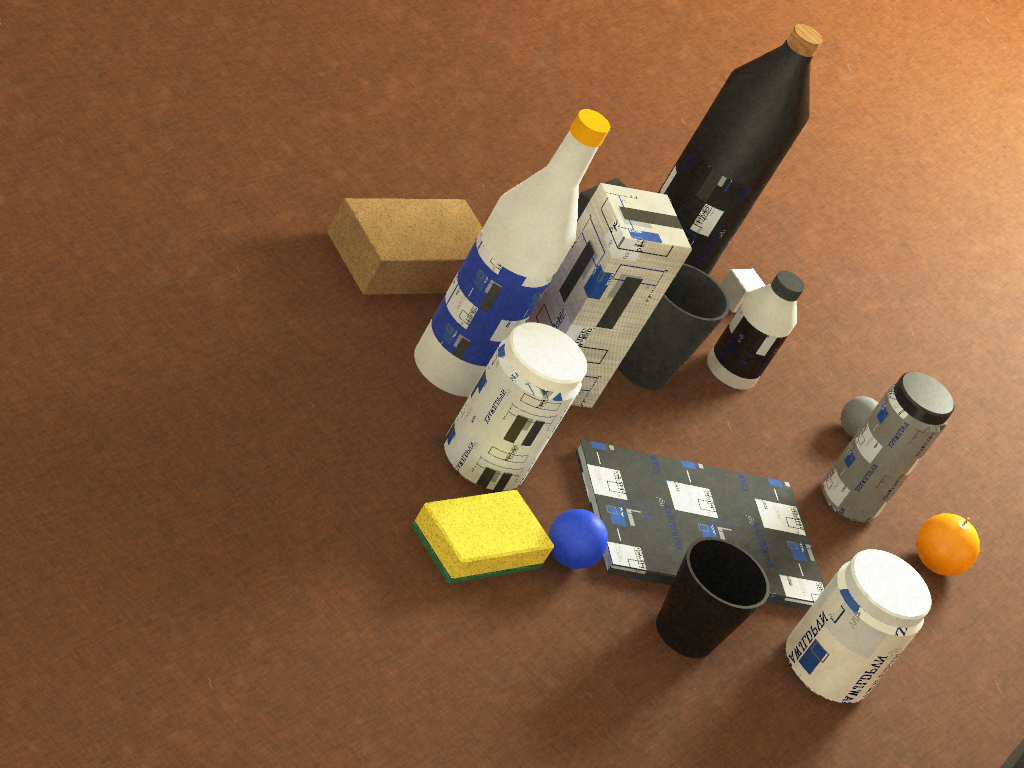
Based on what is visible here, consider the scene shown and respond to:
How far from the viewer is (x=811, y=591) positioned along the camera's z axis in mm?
2321

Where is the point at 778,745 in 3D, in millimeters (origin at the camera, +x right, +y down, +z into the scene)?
(226, 307, 2170)

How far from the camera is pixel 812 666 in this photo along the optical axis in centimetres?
222.3

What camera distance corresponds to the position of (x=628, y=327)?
232.8cm

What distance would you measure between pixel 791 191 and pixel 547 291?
58.0 centimetres

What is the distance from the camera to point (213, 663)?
6.422 feet

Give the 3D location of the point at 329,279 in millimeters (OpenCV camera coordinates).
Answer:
(-169, -97, 2365)

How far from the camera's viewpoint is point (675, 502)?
2.329m

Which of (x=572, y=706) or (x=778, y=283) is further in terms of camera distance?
(x=778, y=283)

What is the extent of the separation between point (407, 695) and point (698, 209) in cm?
70.2

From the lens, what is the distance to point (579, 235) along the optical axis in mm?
2310

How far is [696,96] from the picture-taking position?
290.3 centimetres

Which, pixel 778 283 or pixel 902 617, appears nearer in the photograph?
pixel 902 617

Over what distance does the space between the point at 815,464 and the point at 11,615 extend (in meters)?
0.892

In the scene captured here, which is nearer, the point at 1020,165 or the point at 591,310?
the point at 591,310

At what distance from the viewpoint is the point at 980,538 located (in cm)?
251.8

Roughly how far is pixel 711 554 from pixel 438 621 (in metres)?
0.262
